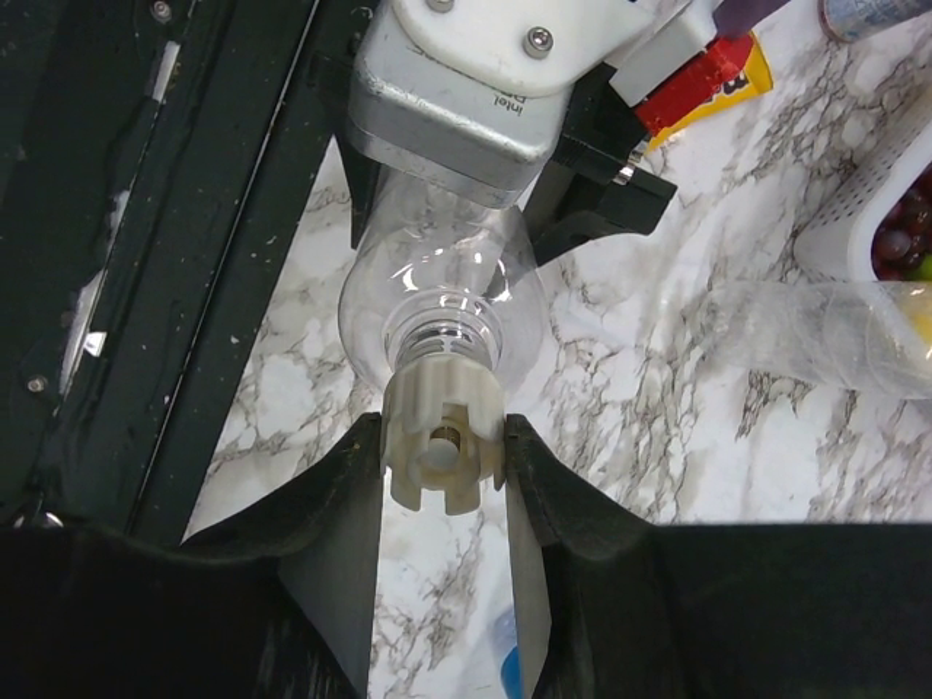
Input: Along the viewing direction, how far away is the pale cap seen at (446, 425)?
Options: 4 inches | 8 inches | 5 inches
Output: 5 inches
